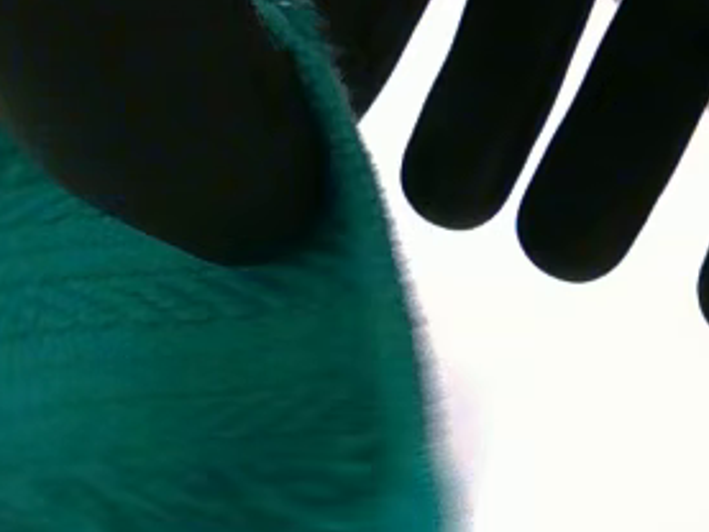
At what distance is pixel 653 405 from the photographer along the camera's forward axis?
33.8cm

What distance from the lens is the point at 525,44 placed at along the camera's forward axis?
0.13 metres

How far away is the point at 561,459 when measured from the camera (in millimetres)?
288

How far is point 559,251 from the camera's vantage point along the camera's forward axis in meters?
0.13

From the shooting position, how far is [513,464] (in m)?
0.27

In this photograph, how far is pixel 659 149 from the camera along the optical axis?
0.13 metres

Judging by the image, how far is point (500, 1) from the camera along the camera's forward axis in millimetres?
132

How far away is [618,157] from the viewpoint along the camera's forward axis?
128 millimetres

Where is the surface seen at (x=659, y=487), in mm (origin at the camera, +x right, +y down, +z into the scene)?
(96, 70, 309)

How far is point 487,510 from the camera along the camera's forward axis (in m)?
0.26
